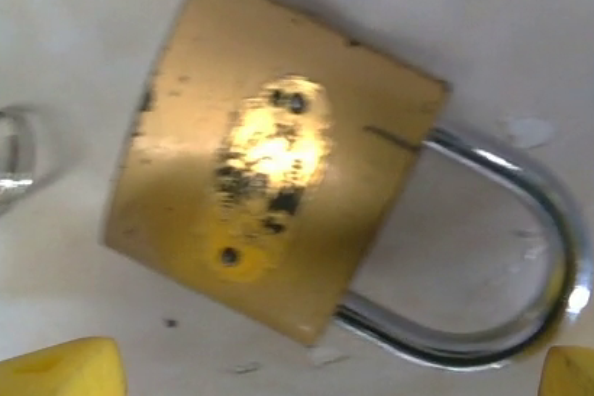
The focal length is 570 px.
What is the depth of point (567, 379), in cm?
8.5
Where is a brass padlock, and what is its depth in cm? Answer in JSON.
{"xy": [281, 132], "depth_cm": 8.1}
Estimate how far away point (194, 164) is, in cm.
8.4
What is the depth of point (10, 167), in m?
0.106
